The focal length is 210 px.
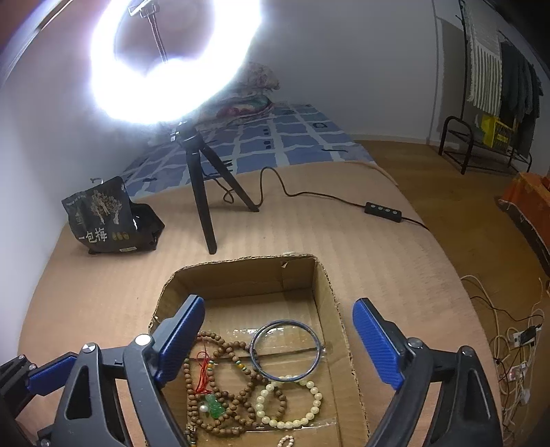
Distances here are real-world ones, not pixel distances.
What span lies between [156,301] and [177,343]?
23.4 cm

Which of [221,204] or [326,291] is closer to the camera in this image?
[326,291]

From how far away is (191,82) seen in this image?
187 millimetres

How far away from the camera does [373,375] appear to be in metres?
0.170

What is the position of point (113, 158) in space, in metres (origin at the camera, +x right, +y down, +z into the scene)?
(-0.749, -0.368, 0.700)

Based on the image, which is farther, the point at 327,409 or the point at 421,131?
the point at 421,131

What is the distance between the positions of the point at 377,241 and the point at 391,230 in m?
0.040

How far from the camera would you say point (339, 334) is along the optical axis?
6.27 inches

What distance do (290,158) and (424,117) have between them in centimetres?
167.4

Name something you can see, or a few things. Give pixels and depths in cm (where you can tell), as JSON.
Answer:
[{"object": "dark snack bag", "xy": [107, 217], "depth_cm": 29.8}, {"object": "pale bead bracelet", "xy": [292, 402]}, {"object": "thin dark bangle", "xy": [287, 349]}, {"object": "shallow cardboard box", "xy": [323, 275], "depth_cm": 19.7}, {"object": "black tripod", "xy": [203, 193], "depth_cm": 29.5}]

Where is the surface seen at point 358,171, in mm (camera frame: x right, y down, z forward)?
(192, -159, 456)

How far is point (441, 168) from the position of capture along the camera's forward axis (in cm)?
112.3

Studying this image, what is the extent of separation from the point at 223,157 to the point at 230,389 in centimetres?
63.5

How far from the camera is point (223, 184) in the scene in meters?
0.470

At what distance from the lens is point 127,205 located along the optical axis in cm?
28.0

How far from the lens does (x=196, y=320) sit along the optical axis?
0.098m

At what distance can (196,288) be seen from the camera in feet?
0.767

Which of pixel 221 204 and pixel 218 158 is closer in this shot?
pixel 218 158
